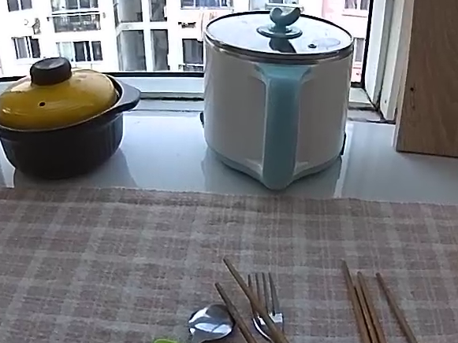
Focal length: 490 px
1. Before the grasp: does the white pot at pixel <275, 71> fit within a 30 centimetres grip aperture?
yes
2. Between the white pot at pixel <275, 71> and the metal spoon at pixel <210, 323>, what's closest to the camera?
the metal spoon
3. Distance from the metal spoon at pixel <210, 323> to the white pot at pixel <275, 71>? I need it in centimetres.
approx. 23.8 centimetres
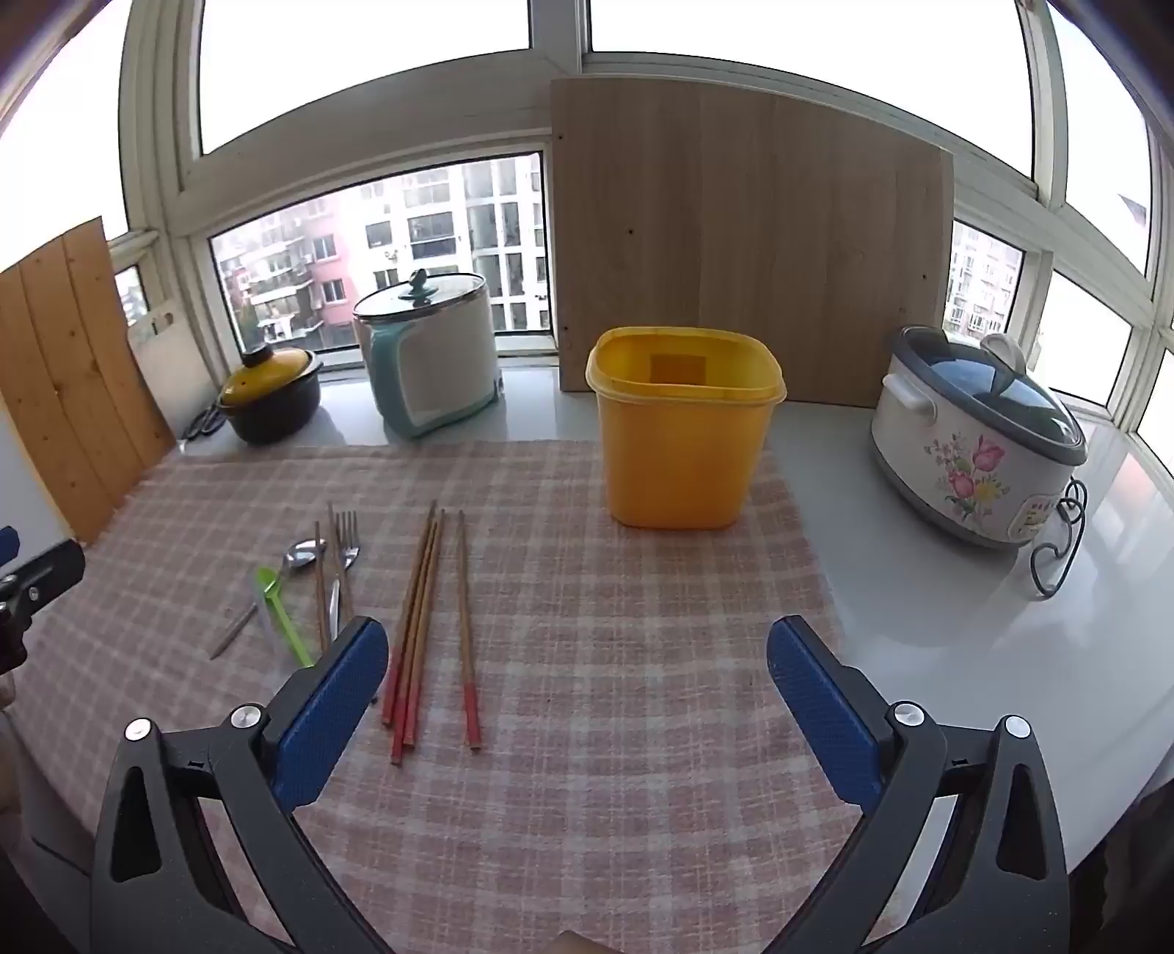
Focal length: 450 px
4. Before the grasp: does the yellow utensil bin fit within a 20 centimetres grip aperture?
yes
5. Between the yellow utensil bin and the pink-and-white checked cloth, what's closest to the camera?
the pink-and-white checked cloth
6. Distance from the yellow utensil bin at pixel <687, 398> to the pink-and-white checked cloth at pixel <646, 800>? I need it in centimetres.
approx. 25.0 centimetres
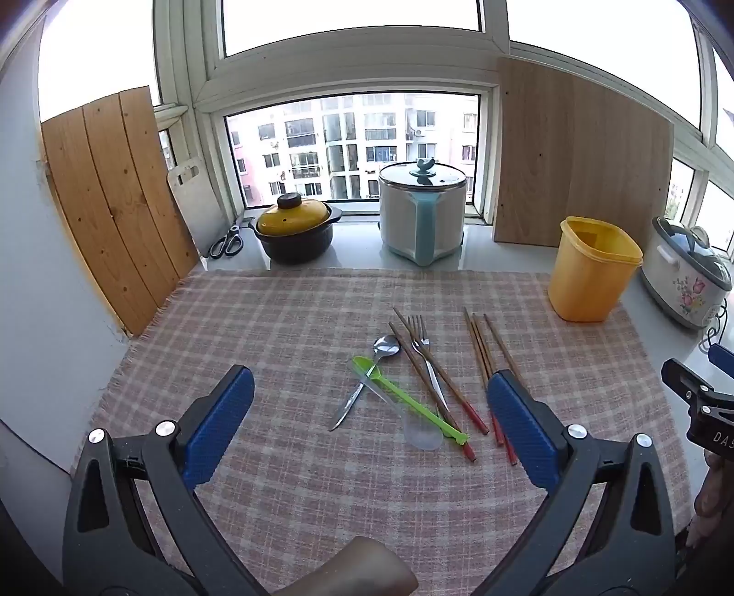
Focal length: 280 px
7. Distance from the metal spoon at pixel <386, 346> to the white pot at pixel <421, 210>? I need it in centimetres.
approx. 21.5 centimetres
